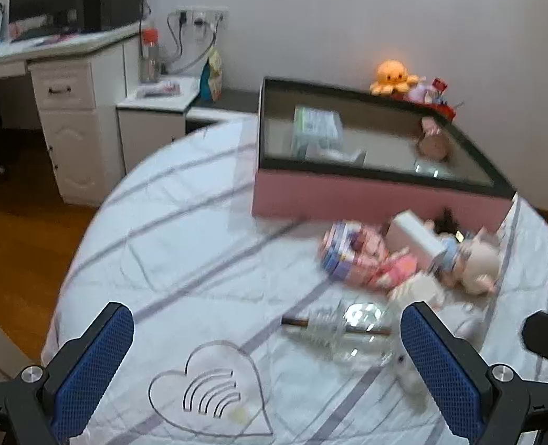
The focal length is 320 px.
Input: what depth is the spot at pixel (12, 255) at
Give it in metres. Round it. Digits only.
Output: 1.00
Input: Give me the direct distance from the spot at pixel (338, 215) to the round patterned tin at (346, 251). Give it in metres. Round it. Digits only.
Output: 0.06
Input: From where the camera stands, is the spot at pixel (104, 338) or the white box at (418, 236) closer?
Output: spot at pixel (104, 338)
